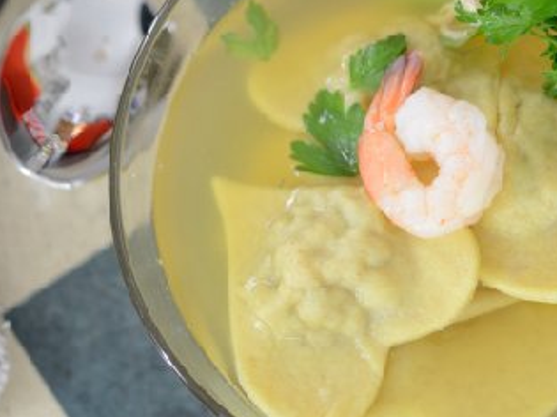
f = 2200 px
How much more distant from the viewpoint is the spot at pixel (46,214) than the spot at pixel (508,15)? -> 3.1 inches
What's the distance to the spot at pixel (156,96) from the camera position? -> 21.7 inches
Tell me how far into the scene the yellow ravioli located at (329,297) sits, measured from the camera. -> 20.3 inches
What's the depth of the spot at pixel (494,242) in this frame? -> 20.5 inches
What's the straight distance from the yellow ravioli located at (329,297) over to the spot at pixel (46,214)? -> 4.0 inches
